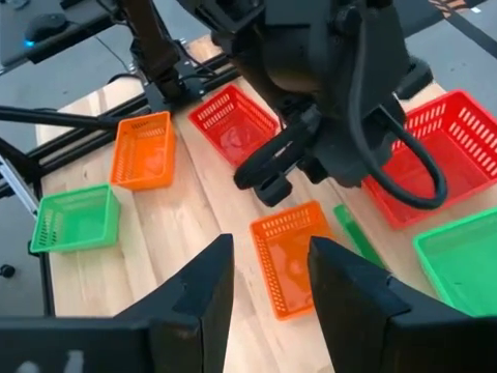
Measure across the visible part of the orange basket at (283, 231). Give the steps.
True span ≈ 14.8 cm
Opposite edges: (284, 210), (312, 304)
Span in the image = √((312 - 284)² + (304 - 210)²) = 98 px
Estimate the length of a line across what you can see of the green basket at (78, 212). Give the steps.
True span ≈ 16.3 cm
Opposite edges: (36, 225), (118, 213)
Span in the image = √((118 - 36)² + (225 - 213)²) = 83 px
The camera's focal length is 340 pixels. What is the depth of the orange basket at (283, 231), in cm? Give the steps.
Depth = focal length × true span / span in the image = 340 × 14.8 / 98 = 51.3 cm
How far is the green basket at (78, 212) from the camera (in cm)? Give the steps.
Depth = focal length × true span / span in the image = 340 × 16.3 / 83 = 66.8 cm
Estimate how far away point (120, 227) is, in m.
0.646
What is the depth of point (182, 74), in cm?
75.0
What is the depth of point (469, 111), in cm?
39.3
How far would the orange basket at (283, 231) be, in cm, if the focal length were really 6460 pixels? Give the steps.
Depth = focal length × true span / span in the image = 6460 × 14.8 / 98 = 975.6 cm
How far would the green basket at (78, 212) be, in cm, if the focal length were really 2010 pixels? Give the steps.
Depth = focal length × true span / span in the image = 2010 × 16.3 / 83 = 394.7 cm
